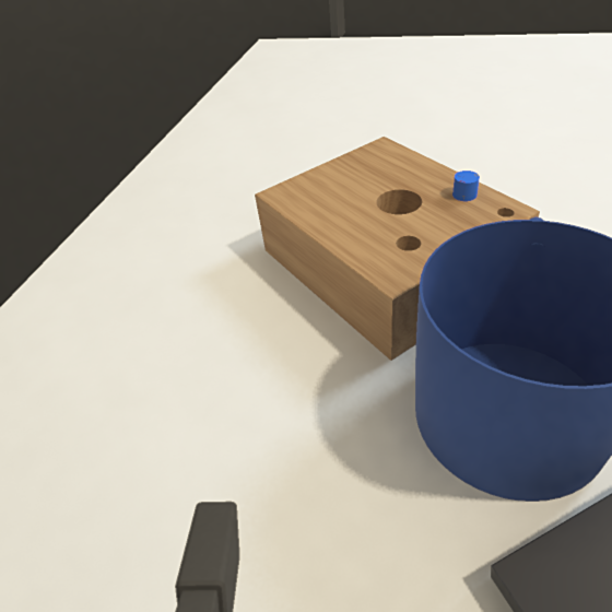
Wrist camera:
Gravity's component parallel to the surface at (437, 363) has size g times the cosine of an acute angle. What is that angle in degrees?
0
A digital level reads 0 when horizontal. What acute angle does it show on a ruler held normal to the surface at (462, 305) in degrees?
1
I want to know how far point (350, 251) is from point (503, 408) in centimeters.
13
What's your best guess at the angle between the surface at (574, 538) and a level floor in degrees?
10
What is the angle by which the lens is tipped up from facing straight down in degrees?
46
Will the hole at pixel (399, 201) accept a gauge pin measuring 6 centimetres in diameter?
no
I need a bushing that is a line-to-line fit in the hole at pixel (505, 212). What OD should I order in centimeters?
1
